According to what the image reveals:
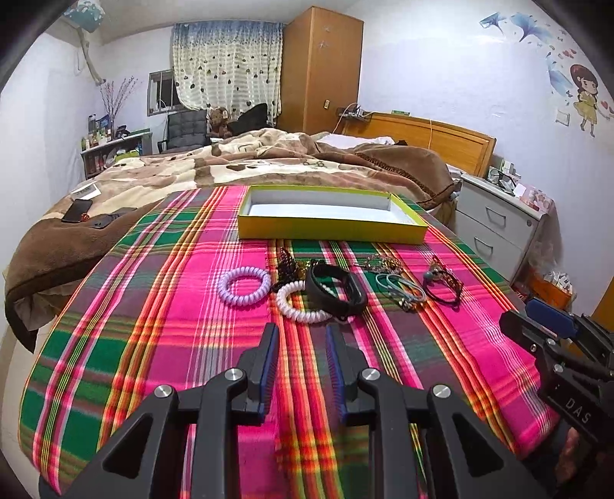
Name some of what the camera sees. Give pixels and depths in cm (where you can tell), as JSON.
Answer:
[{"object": "purple coil band", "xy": [244, 286]}, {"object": "black bracelet", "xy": [335, 289]}, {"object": "small chain", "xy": [383, 263]}, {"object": "brown blanket", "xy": [268, 161]}, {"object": "empty yellow box", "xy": [331, 230], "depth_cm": 31.5}, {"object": "white coil band", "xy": [301, 307]}]

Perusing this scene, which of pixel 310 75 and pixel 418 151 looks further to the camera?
pixel 310 75

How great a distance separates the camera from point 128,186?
65.5 centimetres

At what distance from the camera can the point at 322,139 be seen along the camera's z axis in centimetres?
175.2

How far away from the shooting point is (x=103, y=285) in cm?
20.3

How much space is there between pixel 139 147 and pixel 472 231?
2.726 meters

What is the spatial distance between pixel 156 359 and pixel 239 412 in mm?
130

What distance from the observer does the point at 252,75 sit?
1.985 meters

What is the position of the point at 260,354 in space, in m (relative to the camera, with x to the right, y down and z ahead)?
(-0.018, 0.035, 0.090)

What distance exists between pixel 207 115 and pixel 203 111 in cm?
7.0

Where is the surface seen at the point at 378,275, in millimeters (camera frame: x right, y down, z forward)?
(85, 9, 260)

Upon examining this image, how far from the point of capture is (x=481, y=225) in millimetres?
776

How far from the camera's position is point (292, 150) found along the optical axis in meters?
1.270

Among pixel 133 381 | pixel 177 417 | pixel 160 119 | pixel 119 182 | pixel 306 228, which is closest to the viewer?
pixel 177 417

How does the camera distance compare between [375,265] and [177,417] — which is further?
[375,265]

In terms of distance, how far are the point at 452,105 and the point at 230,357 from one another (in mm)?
1758

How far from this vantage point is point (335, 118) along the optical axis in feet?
6.293

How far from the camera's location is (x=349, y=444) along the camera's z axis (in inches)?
4.47
